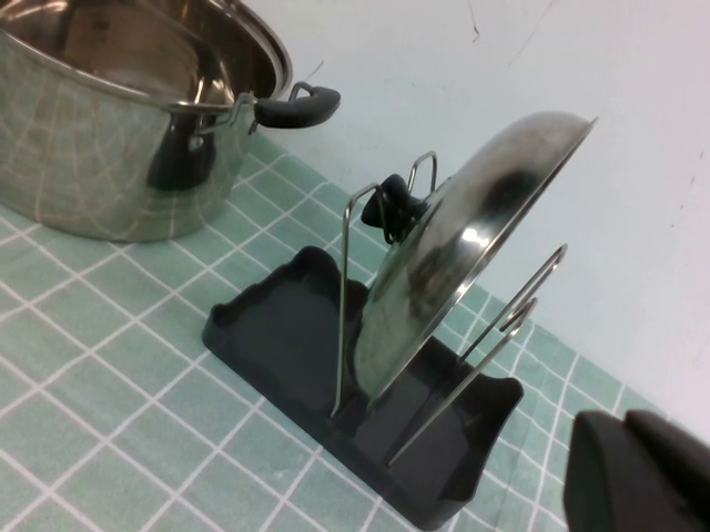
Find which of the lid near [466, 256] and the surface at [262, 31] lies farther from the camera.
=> the surface at [262, 31]
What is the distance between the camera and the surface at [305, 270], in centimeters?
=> 53.3cm
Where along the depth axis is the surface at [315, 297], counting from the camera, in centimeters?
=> 52.2cm
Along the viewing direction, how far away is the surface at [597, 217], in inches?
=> 22.1in
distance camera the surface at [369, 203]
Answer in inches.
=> 16.4in
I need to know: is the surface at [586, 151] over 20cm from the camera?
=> yes
